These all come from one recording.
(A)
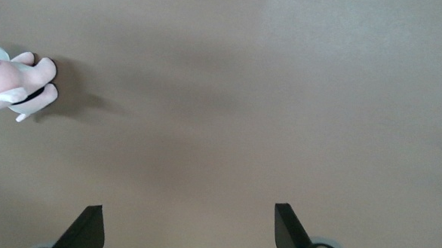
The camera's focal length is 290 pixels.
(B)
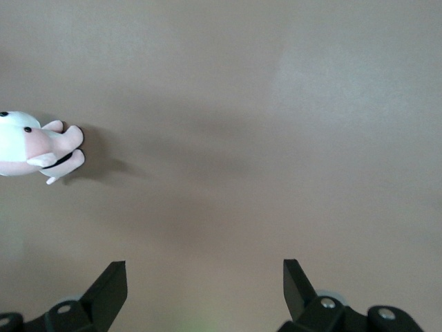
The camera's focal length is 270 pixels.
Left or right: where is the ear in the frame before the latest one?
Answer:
left
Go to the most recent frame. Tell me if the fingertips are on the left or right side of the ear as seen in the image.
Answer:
right
